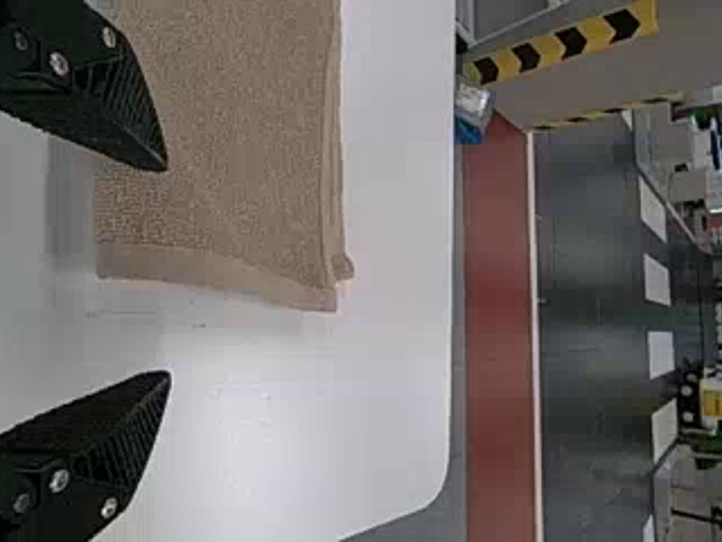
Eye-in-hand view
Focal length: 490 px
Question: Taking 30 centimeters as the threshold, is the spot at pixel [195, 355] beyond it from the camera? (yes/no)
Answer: No

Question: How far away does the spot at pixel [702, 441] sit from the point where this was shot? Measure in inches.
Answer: 270.2 inches

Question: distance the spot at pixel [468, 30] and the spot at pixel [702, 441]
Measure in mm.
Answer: 7205 millimeters

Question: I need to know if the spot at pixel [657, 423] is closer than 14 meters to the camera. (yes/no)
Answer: Yes

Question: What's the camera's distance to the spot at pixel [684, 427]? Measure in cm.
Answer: 722.1 centimeters

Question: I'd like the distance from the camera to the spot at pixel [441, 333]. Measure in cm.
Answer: 44.1 centimeters

